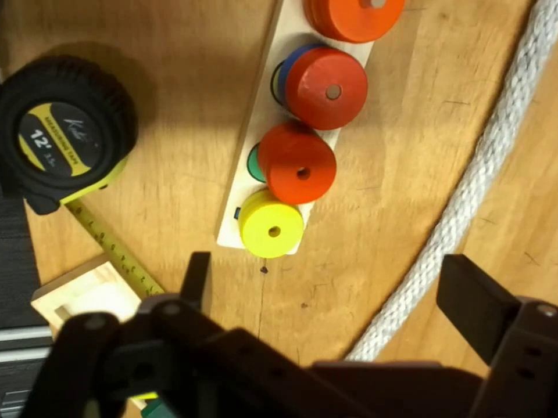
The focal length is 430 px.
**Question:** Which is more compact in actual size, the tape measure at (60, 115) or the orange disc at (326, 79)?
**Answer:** the orange disc

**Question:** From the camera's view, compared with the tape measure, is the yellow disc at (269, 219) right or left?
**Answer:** right

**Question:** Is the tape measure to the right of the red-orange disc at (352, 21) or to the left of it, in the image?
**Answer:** left

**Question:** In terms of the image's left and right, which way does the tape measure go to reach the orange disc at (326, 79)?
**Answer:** right

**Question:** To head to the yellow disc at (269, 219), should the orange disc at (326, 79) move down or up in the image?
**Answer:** down

